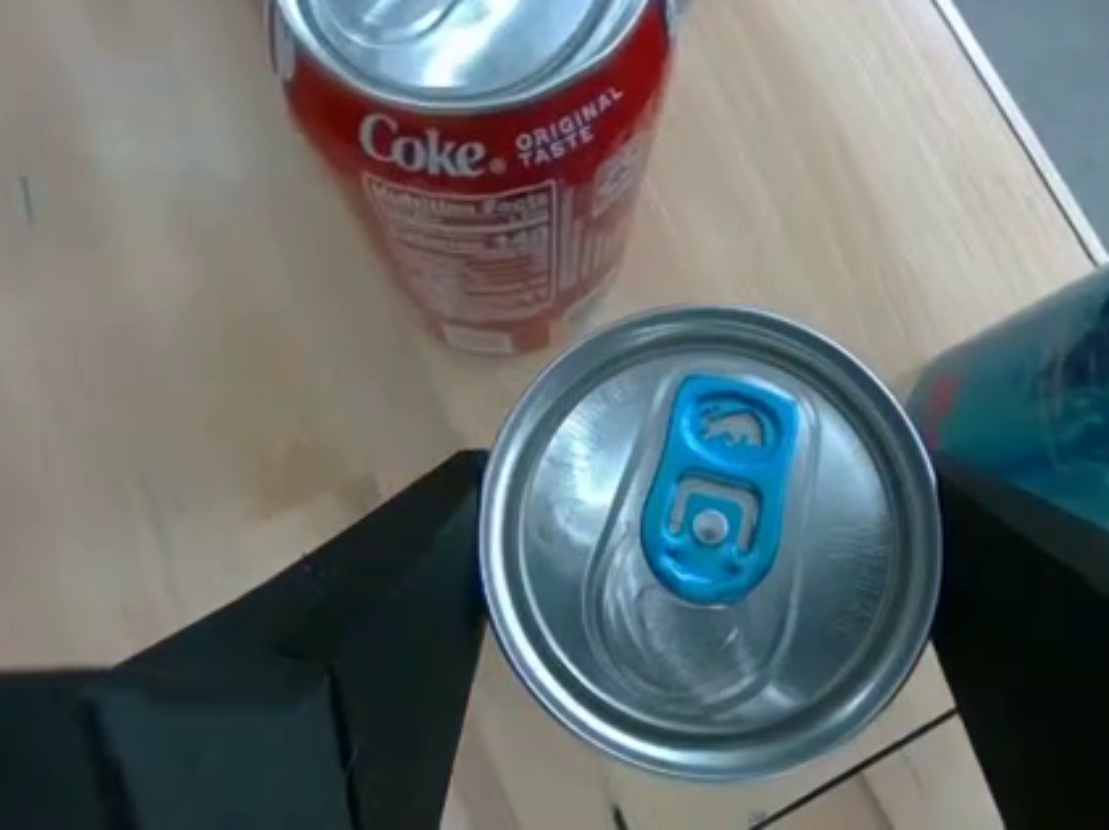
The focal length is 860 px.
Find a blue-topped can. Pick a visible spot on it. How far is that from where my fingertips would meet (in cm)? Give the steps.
Where the fingertips would meet: pixel (720, 493), depth ~ 10.9 cm
Blue-topped can: pixel (709, 523), depth ~ 9.3 cm
Forward = object depth - fingertip depth = 9.3 - 10.9 = -1.6 cm
Right of the fingertips ~ -0.3 cm
Down from the fingertips ~ 0.1 cm
Distance = sqrt(forward**2 + right**2 + down**2) = sqrt((-1.6)**2 + (-0.3)**2 + 0.1**2) = 1.6 cm
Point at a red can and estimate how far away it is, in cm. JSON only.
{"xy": [470, 1], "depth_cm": 12.0}
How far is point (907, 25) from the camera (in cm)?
27.9
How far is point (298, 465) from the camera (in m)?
0.263
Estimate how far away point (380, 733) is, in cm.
7.0
